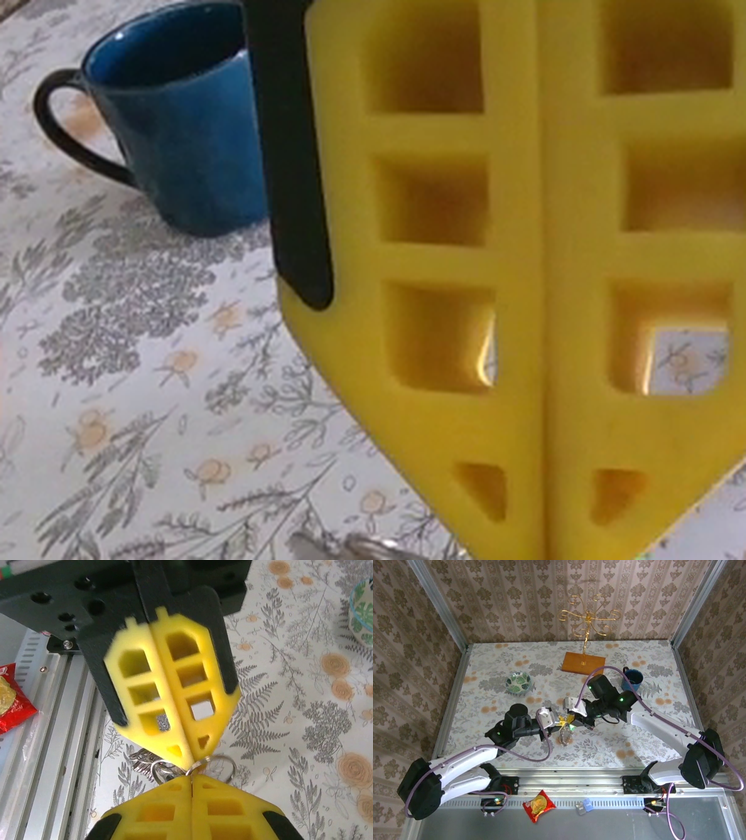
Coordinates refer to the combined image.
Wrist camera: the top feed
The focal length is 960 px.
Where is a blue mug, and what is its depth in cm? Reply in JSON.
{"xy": [192, 116], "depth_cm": 42.1}
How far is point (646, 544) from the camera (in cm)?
8.5
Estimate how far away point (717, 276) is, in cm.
7.6
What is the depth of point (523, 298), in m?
0.080
